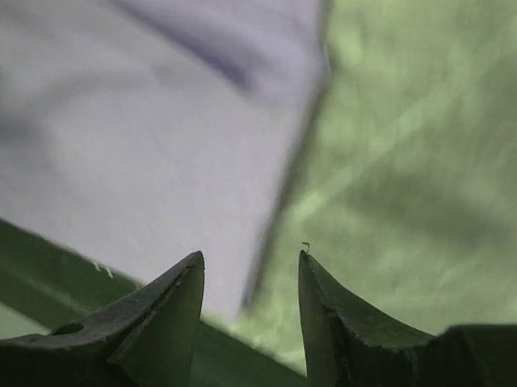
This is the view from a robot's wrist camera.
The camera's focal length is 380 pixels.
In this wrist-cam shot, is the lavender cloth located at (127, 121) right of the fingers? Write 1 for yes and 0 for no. 0
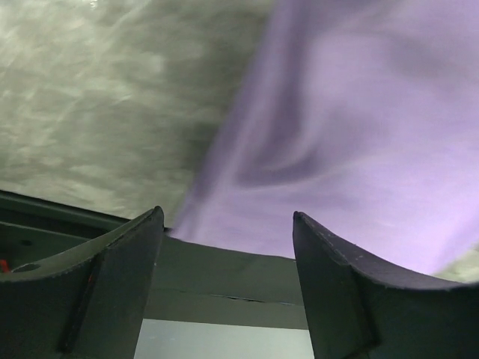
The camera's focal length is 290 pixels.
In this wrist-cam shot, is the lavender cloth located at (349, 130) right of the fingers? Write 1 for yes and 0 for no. 1
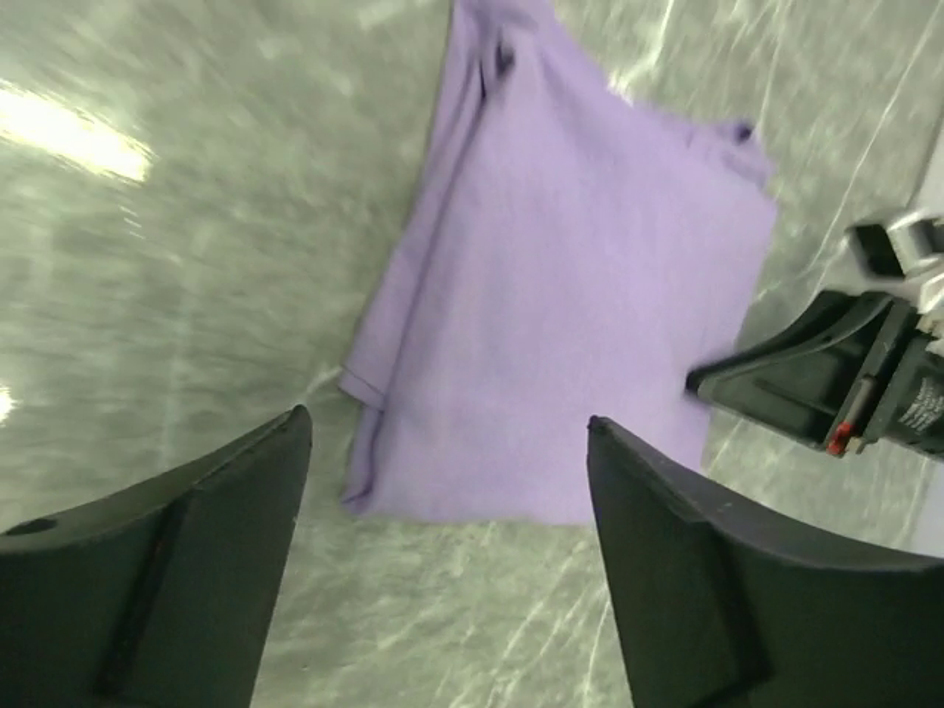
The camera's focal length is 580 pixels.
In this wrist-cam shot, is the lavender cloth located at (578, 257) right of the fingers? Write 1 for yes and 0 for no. 1
